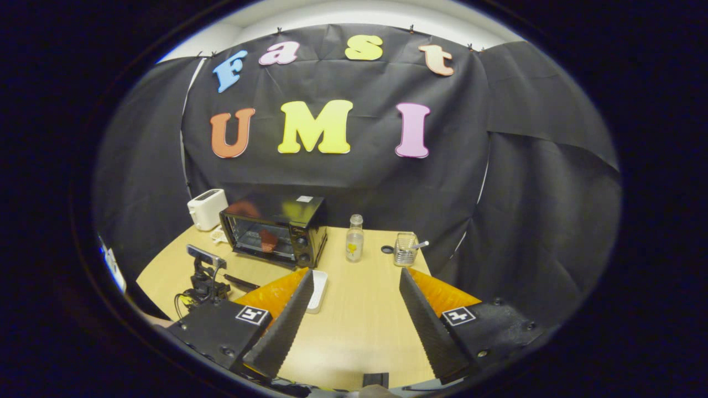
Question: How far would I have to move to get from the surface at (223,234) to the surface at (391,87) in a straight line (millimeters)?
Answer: approximately 1120 mm

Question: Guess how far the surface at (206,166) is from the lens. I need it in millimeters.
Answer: approximately 803 mm

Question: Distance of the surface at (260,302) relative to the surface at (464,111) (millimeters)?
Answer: approximately 1031 mm

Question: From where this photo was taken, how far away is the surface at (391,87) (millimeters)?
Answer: approximately 651 mm

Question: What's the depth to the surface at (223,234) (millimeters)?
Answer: approximately 641 mm

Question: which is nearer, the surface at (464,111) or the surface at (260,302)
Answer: the surface at (260,302)

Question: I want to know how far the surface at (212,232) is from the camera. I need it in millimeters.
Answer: approximately 635 mm

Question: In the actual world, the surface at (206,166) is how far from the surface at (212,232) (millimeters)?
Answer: approximately 530 mm

